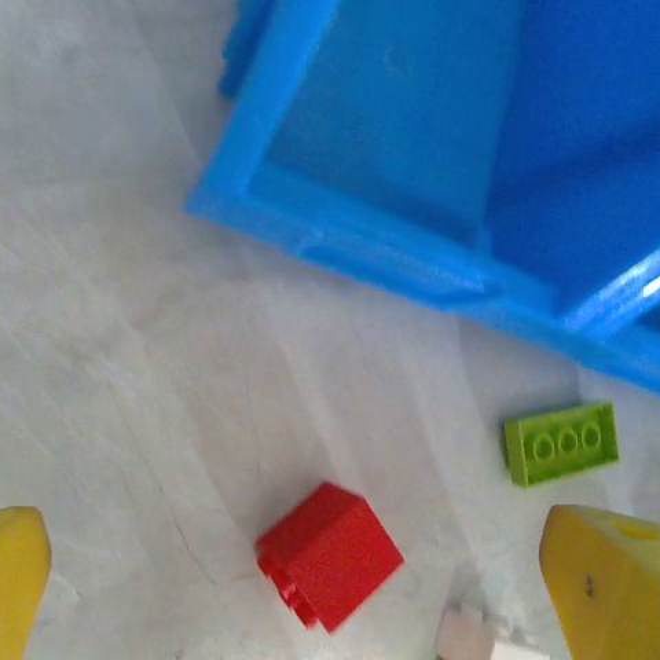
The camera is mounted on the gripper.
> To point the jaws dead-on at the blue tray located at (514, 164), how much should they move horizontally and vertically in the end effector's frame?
To line the gripper up with the blue tray located at (514, 164) in its own frame, it should move 110 millimetres right and 31 millimetres up.
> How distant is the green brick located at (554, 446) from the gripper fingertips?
About 211 millimetres from the green brick located at (554, 446).
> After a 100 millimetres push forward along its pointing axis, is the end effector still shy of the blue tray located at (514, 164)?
yes
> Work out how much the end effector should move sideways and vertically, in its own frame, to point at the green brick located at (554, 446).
The alignment correction needed for the green brick located at (554, 446) in the gripper's frame is 128 millimetres right and 91 millimetres down.
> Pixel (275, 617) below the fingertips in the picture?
Yes.
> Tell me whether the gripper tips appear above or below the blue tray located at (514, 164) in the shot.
In the shot, the gripper tips are below the blue tray located at (514, 164).
